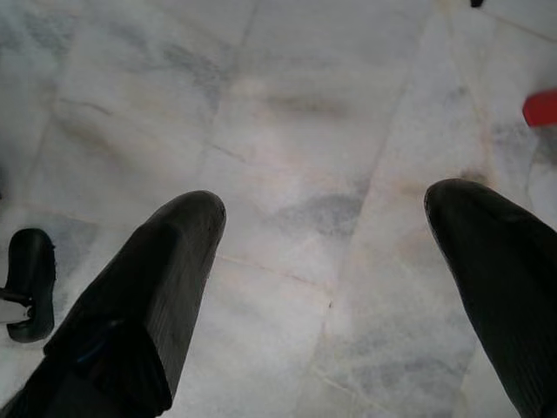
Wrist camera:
[request] Along the viewing direction, how far away is the surface at (58, 313) in inches?
[reply] Somewhere near 24.3 inches.
[request] So is the surface at (261, 294) further from the camera than 13 inches, would you say?
[reply] Yes.
[request] I want to know how far the surface at (402, 48) is from the camera. (in inches)
[reply] The surface at (402, 48) sits about 27.5 inches away.
